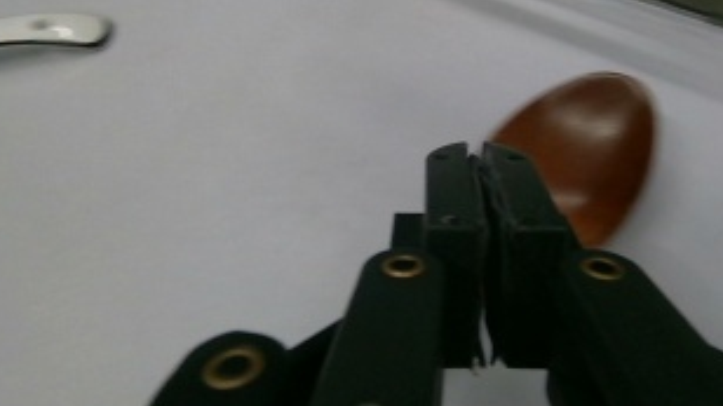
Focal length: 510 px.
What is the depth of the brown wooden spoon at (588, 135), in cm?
13.5
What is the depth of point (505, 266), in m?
0.074
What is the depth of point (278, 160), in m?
0.158
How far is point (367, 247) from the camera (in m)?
0.140
